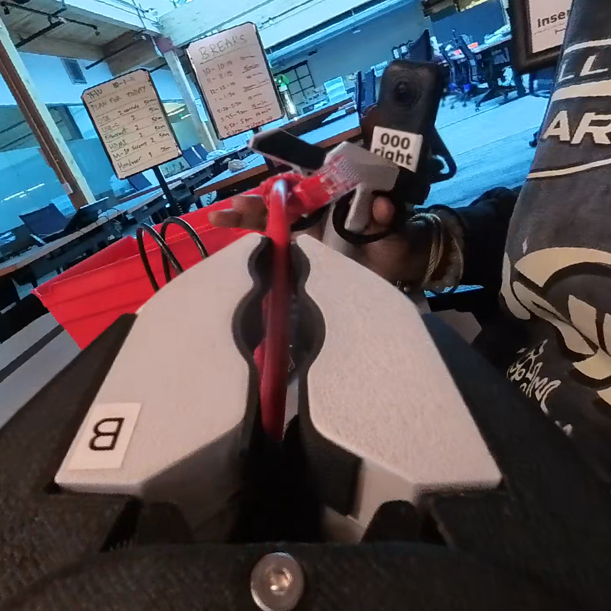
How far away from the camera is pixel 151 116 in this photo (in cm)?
152.4

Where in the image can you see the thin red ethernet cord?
(276,346)

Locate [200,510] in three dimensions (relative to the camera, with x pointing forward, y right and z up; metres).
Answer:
(0.072, -0.017, -0.031)

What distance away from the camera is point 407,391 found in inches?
3.13

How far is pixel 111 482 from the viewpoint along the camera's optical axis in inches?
2.54

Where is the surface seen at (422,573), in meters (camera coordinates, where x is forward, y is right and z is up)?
(0.053, 0.013, -0.029)

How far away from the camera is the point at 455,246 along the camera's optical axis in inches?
12.98

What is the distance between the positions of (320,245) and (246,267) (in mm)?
22

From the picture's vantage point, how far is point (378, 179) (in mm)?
246

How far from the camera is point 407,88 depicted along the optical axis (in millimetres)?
319

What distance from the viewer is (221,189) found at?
6.482 feet

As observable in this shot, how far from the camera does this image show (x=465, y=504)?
0.212ft
